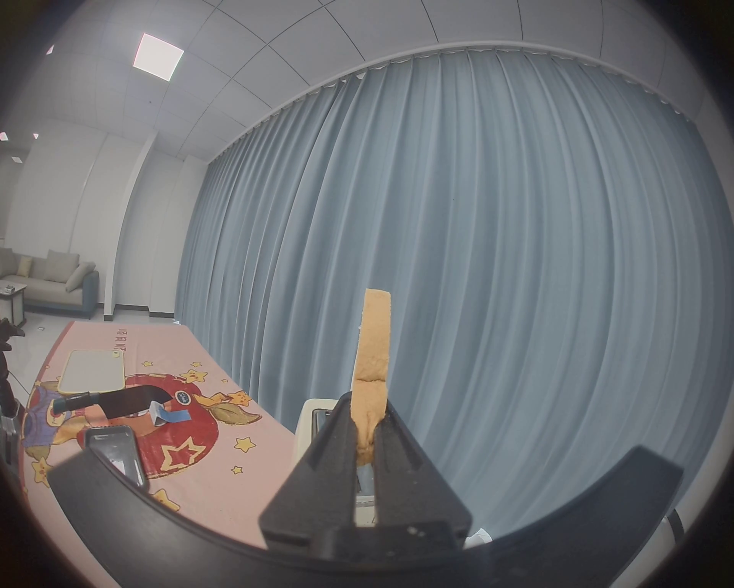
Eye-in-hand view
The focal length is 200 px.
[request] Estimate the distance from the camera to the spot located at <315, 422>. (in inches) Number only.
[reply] 8.6
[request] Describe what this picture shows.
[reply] A black gripper holds up a tan, bread-like slice in front of a long blue-grey curtain, with a pink patterned tablecloth holding several items on the left and a sofa in the background.
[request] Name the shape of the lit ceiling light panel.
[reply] Roughly square
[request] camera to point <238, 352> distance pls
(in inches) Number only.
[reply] 52.8
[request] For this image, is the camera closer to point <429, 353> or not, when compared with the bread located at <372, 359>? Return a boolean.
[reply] false
